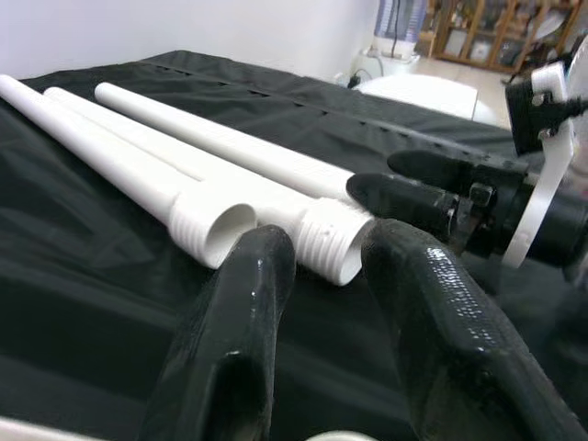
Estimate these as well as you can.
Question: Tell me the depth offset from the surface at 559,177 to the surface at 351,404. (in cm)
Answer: About -3.1 cm

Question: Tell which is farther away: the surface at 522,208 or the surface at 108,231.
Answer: The surface at 108,231

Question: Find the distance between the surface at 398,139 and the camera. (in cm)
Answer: About 39.9 cm

